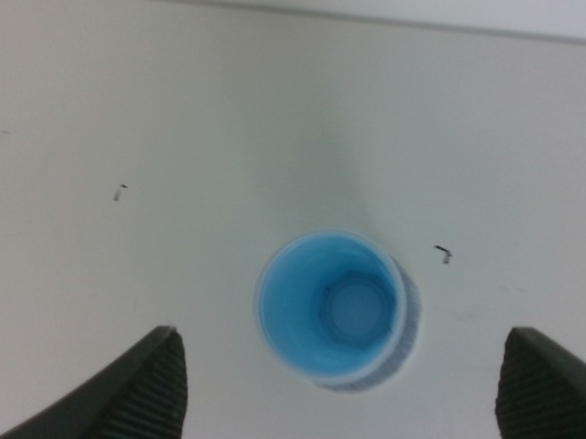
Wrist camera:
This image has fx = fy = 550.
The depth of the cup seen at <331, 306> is 13 inches.
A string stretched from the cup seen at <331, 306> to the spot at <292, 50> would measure 7 inches.
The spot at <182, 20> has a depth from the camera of 15 inches.
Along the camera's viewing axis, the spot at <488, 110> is 13 inches out.
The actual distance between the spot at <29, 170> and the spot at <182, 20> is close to 6 inches.
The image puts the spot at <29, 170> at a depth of 16 inches.
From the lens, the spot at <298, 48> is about 15 inches away.
